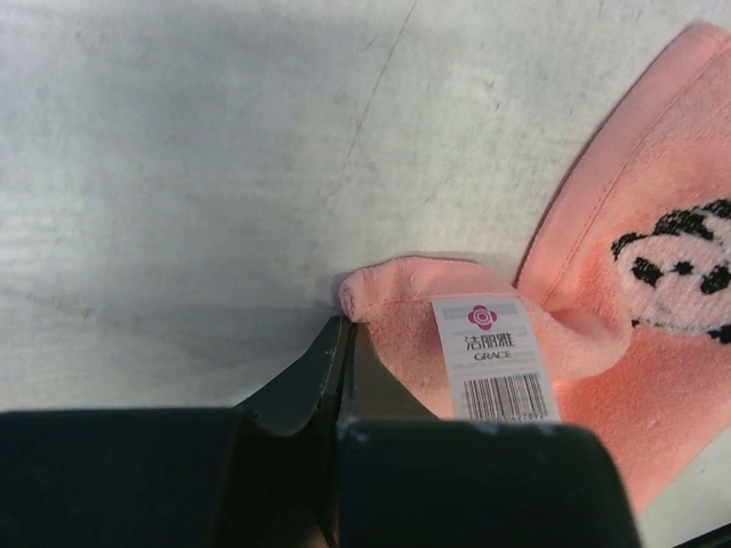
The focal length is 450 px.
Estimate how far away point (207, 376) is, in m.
0.143
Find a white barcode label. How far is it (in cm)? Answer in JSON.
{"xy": [495, 361], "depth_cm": 14.0}
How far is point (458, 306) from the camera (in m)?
0.152
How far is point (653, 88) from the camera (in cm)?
16.1
